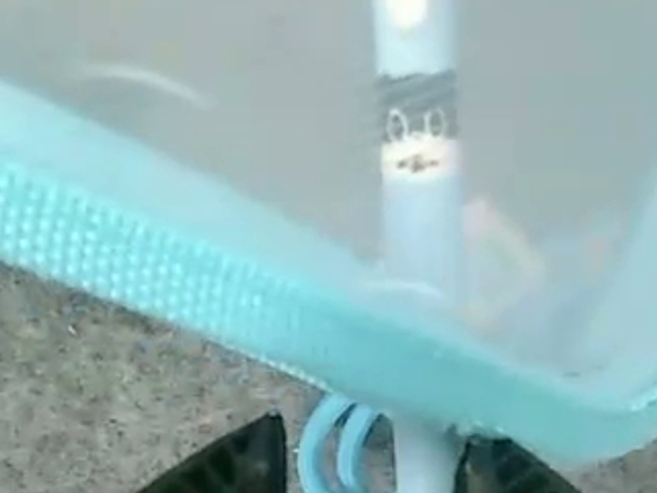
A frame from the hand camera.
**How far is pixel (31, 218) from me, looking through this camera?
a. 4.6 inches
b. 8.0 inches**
a.

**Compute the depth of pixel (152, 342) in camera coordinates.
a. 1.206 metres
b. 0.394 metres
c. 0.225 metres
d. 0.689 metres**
c.

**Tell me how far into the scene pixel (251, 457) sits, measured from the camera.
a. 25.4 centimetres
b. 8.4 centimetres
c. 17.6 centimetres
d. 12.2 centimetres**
d.

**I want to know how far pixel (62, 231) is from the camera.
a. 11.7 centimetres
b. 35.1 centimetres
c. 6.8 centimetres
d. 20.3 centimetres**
a.

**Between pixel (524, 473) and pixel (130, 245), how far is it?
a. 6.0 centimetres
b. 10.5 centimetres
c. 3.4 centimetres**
a.

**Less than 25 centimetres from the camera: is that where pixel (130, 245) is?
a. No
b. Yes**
b.

